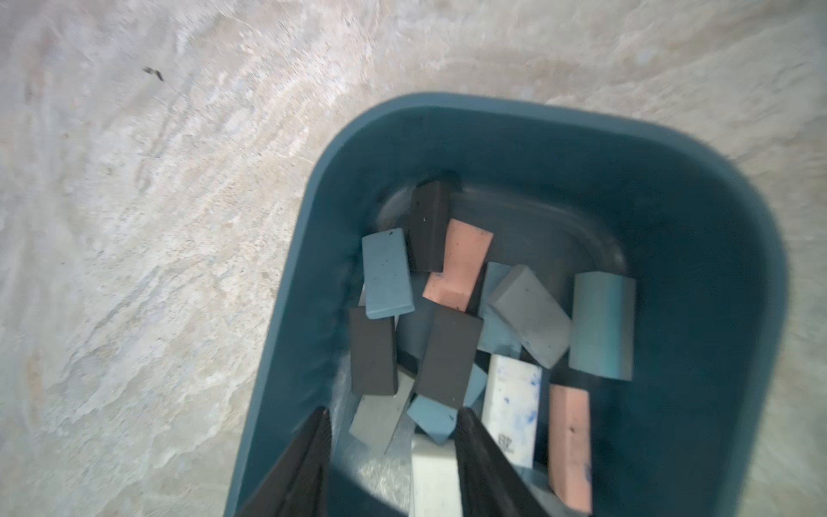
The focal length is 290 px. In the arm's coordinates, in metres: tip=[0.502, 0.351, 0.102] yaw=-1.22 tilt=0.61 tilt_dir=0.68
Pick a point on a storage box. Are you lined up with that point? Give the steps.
Storage box: pixel (694, 224)
Where the gripper would land, going straight down: (420, 376)
Offset right in the image ≈ 0.103 m
Offset up in the image ≈ 0.063 m
Image right, in the arm's axes = (cos(yaw), sin(yaw)) = (cos(-1.22), sin(-1.22)) = (0.344, -0.939)
Image up, in the arm's axes = (-sin(yaw), cos(yaw)) = (0.939, 0.344)
Move = offset right · image right + offset up · image up = 0.103 · (0.344, -0.939) + 0.063 · (0.939, 0.344) = (0.095, -0.075) m
New position = tip + move = (0.502, 0.351) + (0.095, -0.075) = (0.597, 0.276) m
Distance to move = √(0.095² + (-0.075)²) = 0.121 m
Lined up (within 0.02 m)? 0.121 ≥ 0.02, so no
